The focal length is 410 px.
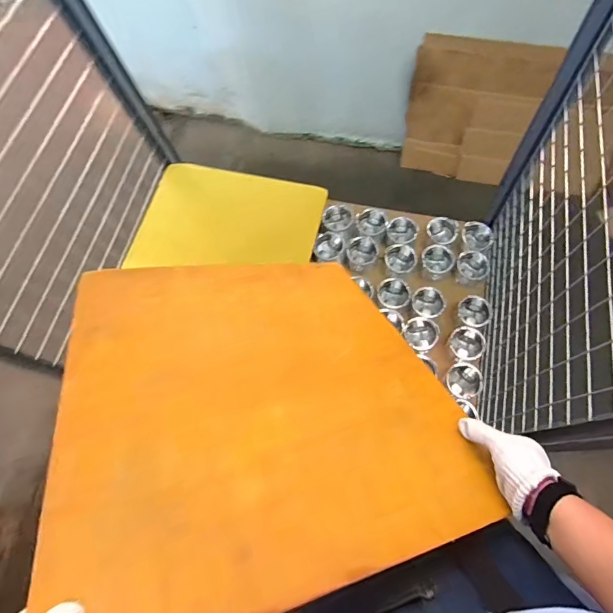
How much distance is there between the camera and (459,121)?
4.445ft

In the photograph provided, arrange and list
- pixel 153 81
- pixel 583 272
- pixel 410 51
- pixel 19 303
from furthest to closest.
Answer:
pixel 153 81 > pixel 410 51 > pixel 19 303 > pixel 583 272

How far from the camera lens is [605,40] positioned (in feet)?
2.006

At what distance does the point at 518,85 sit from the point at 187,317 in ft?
3.798

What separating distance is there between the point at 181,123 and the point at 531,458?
1685mm

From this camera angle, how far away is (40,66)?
879mm

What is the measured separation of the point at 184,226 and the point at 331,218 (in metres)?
0.511

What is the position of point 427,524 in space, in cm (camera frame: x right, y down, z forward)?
(13.7, 24.0, 44.8)

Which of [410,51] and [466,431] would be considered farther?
[410,51]

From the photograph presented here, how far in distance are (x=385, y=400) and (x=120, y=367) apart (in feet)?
1.219

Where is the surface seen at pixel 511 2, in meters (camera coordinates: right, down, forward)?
(0.543, -0.799, 0.993)

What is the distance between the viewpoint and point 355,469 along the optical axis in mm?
506

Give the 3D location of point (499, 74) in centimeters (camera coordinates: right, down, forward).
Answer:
(59.2, -70.4, 115.8)

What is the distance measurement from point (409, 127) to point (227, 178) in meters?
0.676

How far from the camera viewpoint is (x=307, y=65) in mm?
1422

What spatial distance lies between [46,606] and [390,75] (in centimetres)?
152.6

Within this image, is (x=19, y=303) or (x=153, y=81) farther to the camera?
(x=153, y=81)

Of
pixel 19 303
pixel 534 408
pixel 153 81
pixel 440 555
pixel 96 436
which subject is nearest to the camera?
pixel 440 555

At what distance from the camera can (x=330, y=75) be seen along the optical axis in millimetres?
1440

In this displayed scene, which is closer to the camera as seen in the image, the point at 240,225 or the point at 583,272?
the point at 583,272

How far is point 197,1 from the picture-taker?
1.255 meters

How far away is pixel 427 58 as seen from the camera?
1234mm

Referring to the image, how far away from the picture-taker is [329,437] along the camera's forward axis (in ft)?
1.789
